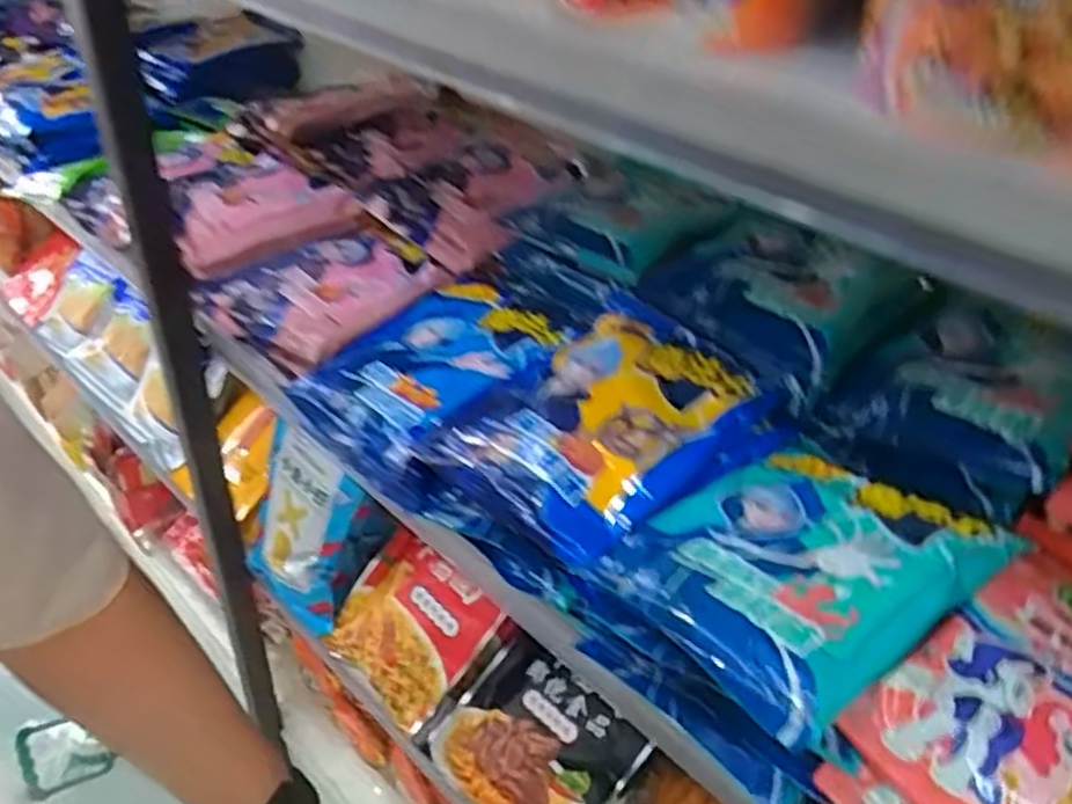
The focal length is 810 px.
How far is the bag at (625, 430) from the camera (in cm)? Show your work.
Endpoints: (498, 516), (714, 343)
True span: about 15.4 cm
Apparent span = sqrt((714 - 498)^2 + (516 - 343)^2) = 277 px
Distance from the camera = focal length * true span / apparent span = 810 * 15.4 / 277 = 45.0 cm
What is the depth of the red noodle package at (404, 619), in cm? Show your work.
Endpoints: (465, 578), (371, 689)
True span: about 13.6 cm
Apparent span = sqrt((465 - 371)^2 + (689 - 578)^2) = 145 px
Distance from the camera = focal length * true span / apparent span = 810 * 13.6 / 145 = 76.0 cm
